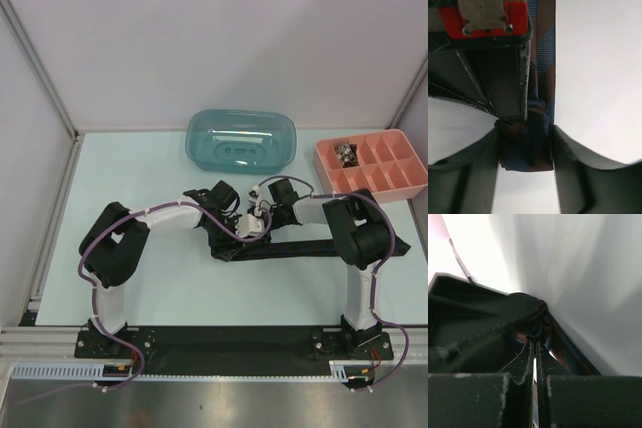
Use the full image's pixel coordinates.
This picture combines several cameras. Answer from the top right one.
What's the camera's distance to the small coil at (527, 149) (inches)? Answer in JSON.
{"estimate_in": 5.2}
